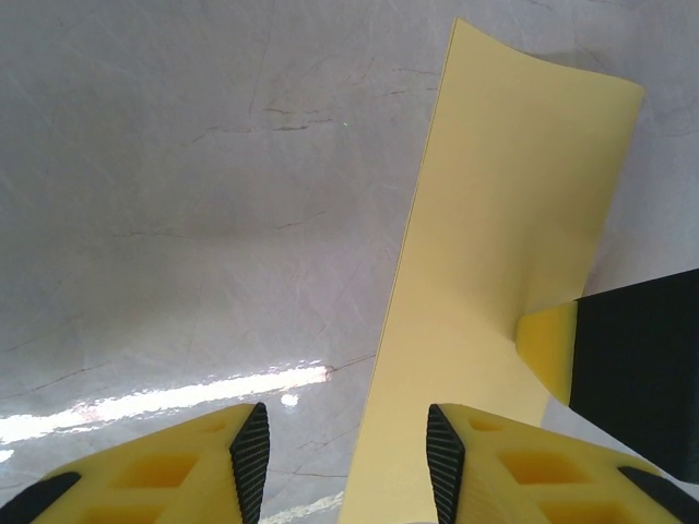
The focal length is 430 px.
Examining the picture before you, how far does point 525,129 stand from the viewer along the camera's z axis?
0.17 metres

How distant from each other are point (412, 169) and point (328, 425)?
3.70 inches

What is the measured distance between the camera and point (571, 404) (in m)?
0.14

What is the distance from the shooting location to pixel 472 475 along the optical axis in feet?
0.21

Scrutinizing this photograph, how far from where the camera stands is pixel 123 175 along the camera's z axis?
101mm

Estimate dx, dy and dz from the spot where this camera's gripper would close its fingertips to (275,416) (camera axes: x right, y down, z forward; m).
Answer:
(-0.023, 0.015, 0.047)

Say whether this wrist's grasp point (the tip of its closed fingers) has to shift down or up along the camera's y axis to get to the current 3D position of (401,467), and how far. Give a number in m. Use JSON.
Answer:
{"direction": "down", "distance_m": 0.050}

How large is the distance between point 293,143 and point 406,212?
0.05 m

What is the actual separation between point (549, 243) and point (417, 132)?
9.3 centimetres

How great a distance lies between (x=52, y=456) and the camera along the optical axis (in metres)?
0.11

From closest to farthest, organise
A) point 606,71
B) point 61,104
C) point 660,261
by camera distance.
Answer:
1. point 61,104
2. point 606,71
3. point 660,261

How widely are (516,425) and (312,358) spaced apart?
7.8cm

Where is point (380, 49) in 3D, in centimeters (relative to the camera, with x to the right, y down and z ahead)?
(1.1, -6.4, 12.8)

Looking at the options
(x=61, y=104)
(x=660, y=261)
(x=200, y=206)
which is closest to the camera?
(x=61, y=104)

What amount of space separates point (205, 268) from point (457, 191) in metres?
0.09

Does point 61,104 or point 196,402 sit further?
point 196,402

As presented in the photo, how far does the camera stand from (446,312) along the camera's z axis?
17.0 cm

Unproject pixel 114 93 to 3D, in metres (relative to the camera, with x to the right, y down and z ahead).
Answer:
(-0.052, -0.039, 0.096)

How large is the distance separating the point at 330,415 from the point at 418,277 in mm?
59

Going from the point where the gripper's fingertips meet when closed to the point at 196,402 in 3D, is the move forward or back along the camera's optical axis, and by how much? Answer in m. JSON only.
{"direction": "forward", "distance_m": 0.031}

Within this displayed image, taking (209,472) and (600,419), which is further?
(600,419)

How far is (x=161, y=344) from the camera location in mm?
115

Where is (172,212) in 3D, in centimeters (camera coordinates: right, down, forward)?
(-4.4, -1.3, 10.9)

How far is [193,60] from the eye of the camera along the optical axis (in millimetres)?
103

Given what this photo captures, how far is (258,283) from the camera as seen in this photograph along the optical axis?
125mm

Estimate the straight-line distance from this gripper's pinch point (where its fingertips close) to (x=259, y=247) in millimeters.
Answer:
56

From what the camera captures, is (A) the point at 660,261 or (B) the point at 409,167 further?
(A) the point at 660,261
